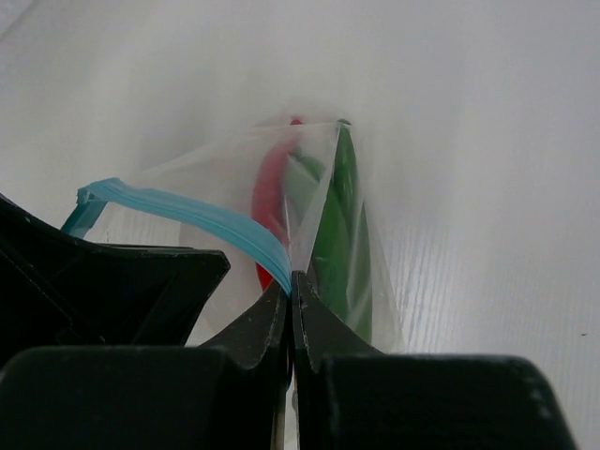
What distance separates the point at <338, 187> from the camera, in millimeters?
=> roughly 269 millimeters
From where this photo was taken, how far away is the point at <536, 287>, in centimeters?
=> roughly 26.4 centimeters
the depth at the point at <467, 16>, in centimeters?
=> roughly 27.5 centimeters
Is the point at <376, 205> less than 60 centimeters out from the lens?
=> yes
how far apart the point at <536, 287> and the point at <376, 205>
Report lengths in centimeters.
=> roughly 13.0 centimeters
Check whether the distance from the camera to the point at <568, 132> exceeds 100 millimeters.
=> yes
